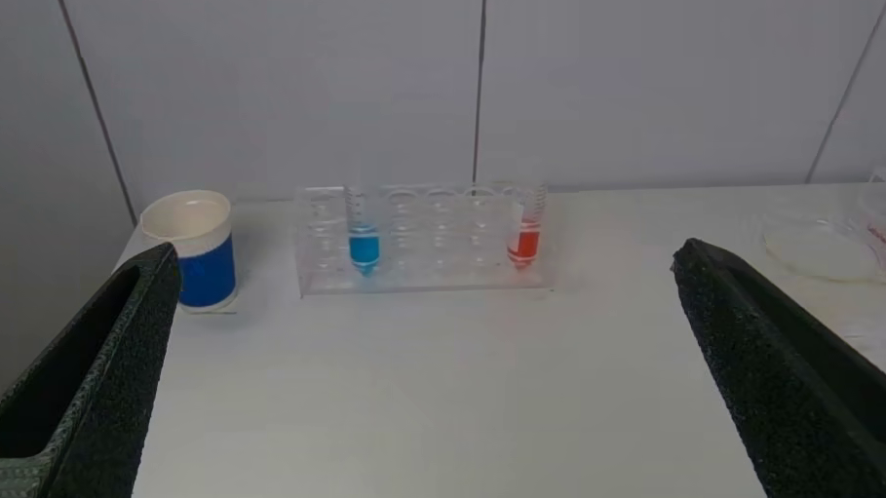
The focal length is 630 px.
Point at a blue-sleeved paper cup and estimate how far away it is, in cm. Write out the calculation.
Position in the image: (185, 218)
Edges: (183, 192), (191, 311)
Size in pixels = sqrt((191 - 183)**2 + (311 - 192)**2) = 119 px
Real size ~ 10.8 cm
Distance = focal length * real size / size in pixels = 630 * 10.8 / 119 = 57.2 cm
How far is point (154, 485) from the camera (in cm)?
44.0
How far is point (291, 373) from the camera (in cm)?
51.9
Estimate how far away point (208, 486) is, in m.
0.439
